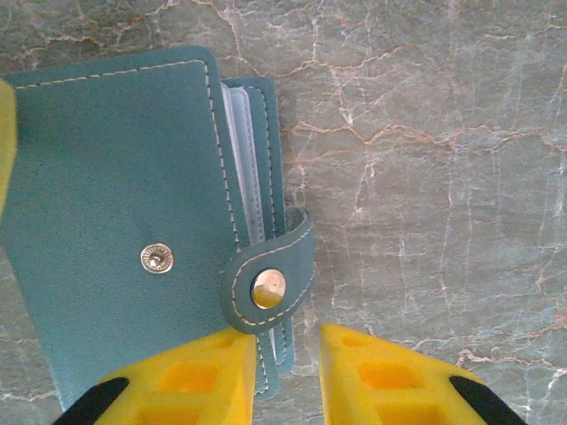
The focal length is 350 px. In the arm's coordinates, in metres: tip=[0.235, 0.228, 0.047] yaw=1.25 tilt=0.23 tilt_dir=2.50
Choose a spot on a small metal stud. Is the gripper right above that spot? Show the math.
Small metal stud: pixel (268, 288)
Going straight down, the gripper lands at: (281, 285)
Gap right in the image ≈ -0.006 m
Gap up in the image ≈ 0.017 m
Image right, in the arm's axes = (cos(yaw), sin(yaw)) = (cos(1.25), sin(1.25)) = (0.315, 0.949)
Image up, in the arm's axes = (-sin(yaw), cos(yaw)) = (-0.949, 0.315)
Move = gap right · image right + gap up · image up = -0.006 · (0.315, 0.949) + 0.017 · (-0.949, 0.315) = (-0.018, 0.000) m
New position = tip + move = (0.235, 0.228) + (-0.018, 0.000) = (0.217, 0.228) m
Distance to move = √((-0.018)² + 0.000²) = 0.018 m
Lined up (within 0.02 m)? 0.018 < 0.02, so yes
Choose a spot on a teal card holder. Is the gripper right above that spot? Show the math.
Teal card holder: pixel (128, 164)
Going straight down, the gripper lands at: (281, 285)
Gap right in the image ≈ -0.041 m
Gap up in the image ≈ 0.047 m
Image right, in the arm's axes = (cos(yaw), sin(yaw)) = (cos(1.25), sin(1.25)) = (0.315, 0.949)
Image up, in the arm's axes = (-sin(yaw), cos(yaw)) = (-0.949, 0.315)
Move = gap right · image right + gap up · image up = -0.041 · (0.315, 0.949) + 0.047 · (-0.949, 0.315) = (-0.058, -0.024) m
New position = tip + move = (0.235, 0.228) + (-0.058, -0.024) = (0.177, 0.204) m
Distance to move = √((-0.058)² + (-0.024)²) = 0.063 m
Lined up (within 0.02 m)? 0.063 ≥ 0.02, so no
